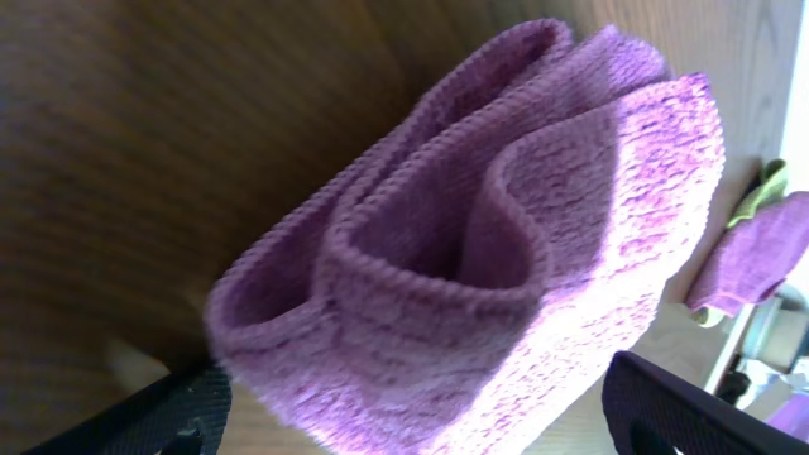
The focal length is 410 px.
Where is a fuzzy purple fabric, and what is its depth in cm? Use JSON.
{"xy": [431, 307], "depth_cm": 7.0}
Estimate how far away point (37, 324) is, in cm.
7.0
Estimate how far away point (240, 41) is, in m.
0.08
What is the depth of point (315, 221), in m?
0.09
